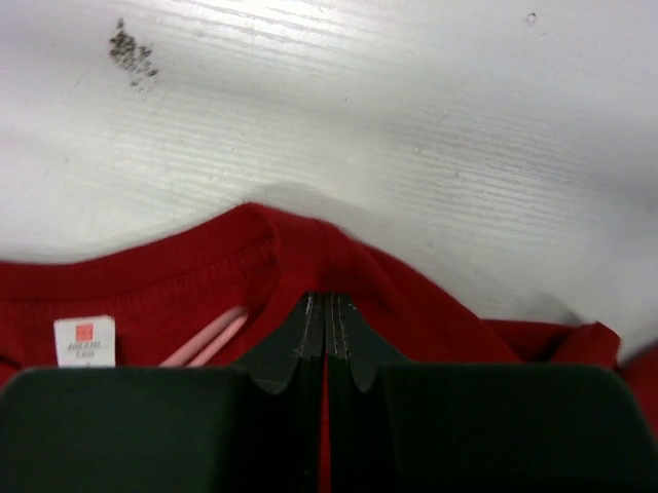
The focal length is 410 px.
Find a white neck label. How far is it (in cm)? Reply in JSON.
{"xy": [83, 339], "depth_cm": 16.7}
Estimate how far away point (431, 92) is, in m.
0.15
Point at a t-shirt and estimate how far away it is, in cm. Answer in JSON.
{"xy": [254, 257], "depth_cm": 15.6}
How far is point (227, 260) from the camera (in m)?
0.16
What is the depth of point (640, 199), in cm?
15.4
